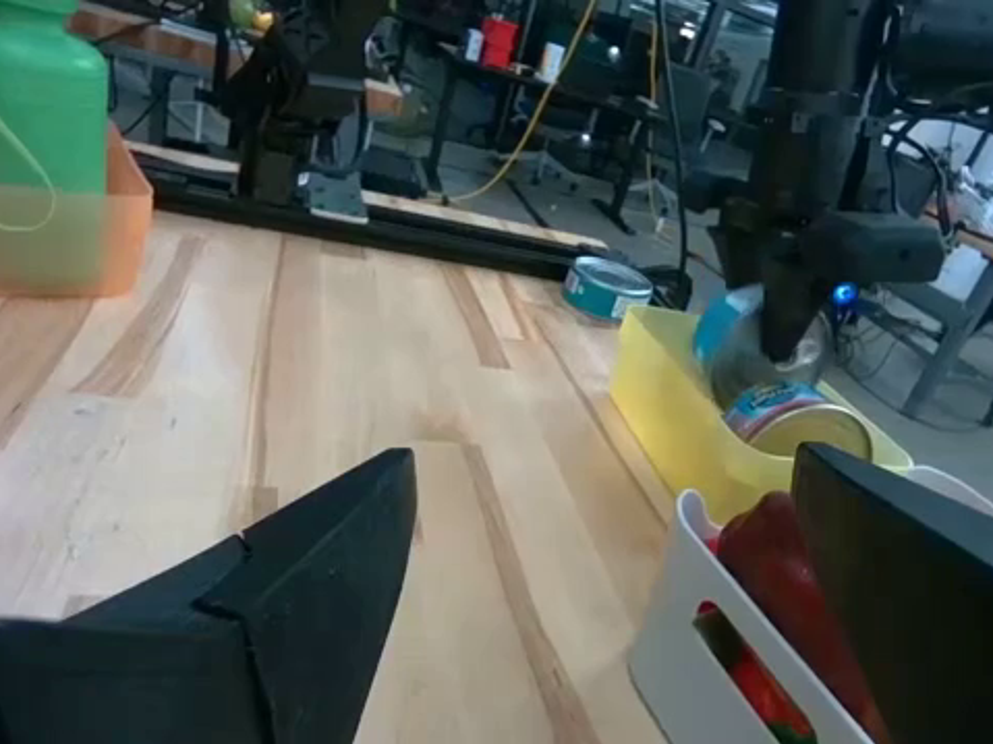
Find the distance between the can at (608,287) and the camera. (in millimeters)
633 mm
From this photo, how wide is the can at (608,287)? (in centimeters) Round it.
8 cm
